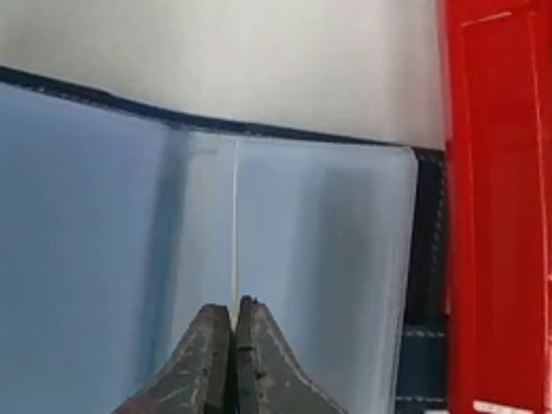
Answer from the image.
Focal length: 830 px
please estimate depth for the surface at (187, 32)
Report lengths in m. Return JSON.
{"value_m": 0.228}
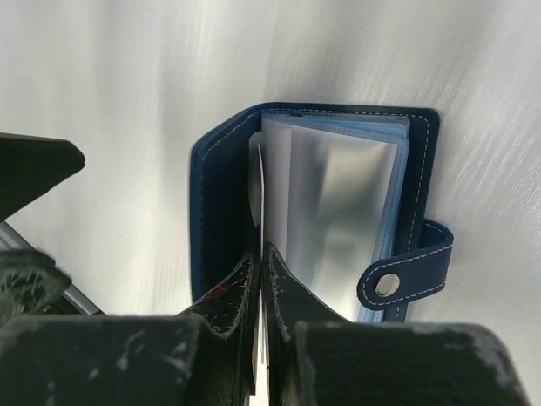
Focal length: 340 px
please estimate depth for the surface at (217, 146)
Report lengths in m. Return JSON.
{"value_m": 0.126}
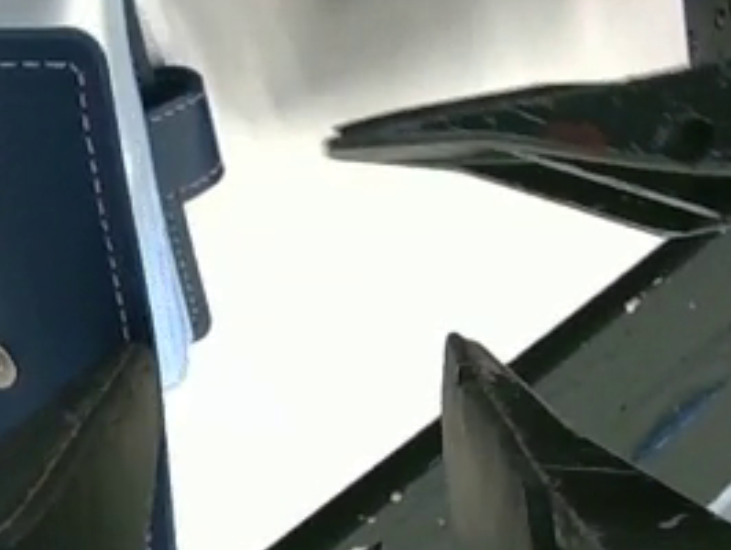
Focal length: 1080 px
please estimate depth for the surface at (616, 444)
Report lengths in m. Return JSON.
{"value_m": 0.371}
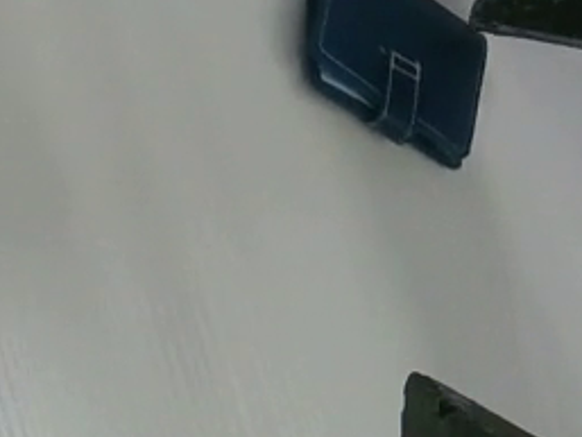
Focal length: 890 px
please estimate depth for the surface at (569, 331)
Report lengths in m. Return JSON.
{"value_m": 0.497}
